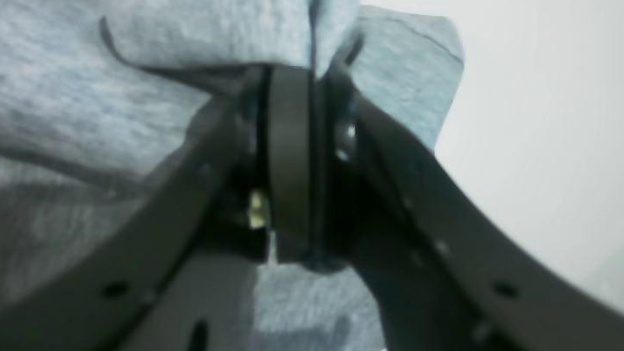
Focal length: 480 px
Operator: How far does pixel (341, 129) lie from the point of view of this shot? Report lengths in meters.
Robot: I'd say 0.092 meters.
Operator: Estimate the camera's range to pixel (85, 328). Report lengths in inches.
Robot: Estimated at 2.2 inches.
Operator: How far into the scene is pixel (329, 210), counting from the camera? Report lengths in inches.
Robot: About 3.8 inches.
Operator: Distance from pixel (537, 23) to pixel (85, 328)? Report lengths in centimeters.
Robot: Best guess: 23.5 centimeters.
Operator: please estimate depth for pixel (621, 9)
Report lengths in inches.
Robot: Somewhere near 9.6 inches.
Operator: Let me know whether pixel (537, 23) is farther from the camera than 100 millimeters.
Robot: Yes.
